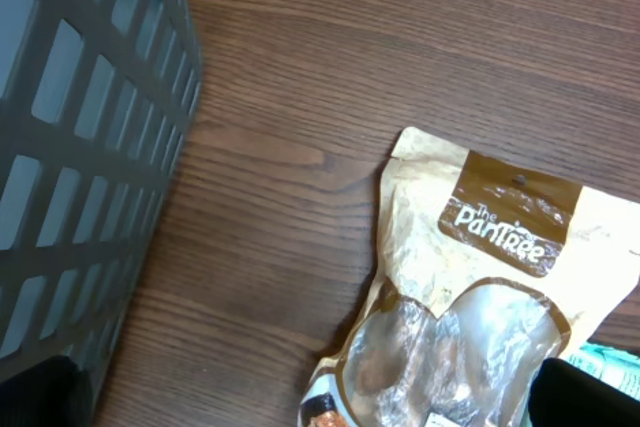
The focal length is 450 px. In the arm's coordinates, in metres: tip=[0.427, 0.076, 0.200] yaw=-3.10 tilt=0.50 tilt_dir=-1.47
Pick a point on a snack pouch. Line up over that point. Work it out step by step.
Snack pouch: at (637, 375)
Spot straight below the gripper: (302, 290)
Gap right in the image ≈ 0.201 m
Gap up in the image ≈ -0.046 m
Image right, in the arm's axes = (cos(yaw), sin(yaw)) = (cos(-3.10), sin(-3.10)) = (-0.999, -0.042)
Image up, in the arm's axes = (-sin(yaw), cos(yaw)) = (0.042, -0.999)
Move = gap right × image right + gap up × image up = 0.201 × (-0.999, -0.042) + (-0.046) × (0.042, -0.999) = (-0.203, 0.038) m
Goal = tip + move = (0.427, 0.076) + (-0.203, 0.038) = (0.224, 0.114) m
Distance to move = √((-0.203)² + 0.038²) = 0.207 m
Lined up to begin with (within 0.02 m)? 0.207 ≥ 0.02, so no
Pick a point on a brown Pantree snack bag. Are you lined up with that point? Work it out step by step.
Brown Pantree snack bag: at (513, 247)
Spot straight below the gripper: (302, 290)
Gap right in the image ≈ 0.125 m
Gap up in the image ≈ 0.030 m
Image right, in the arm's axes = (cos(yaw), sin(yaw)) = (cos(-3.10), sin(-3.10)) = (-0.999, -0.042)
Image up, in the arm's axes = (-sin(yaw), cos(yaw)) = (0.042, -0.999)
Move = gap right × image right + gap up × image up = 0.125 × (-0.999, -0.042) + 0.030 × (0.042, -0.999) = (-0.124, -0.035) m
Goal = tip + move = (0.427, 0.076) + (-0.124, -0.035) = (0.303, 0.041) m
Distance to move = √((-0.124)² + (-0.035)²) = 0.129 m
Lined up (within 0.02 m)? 0.129 ≥ 0.02, so no
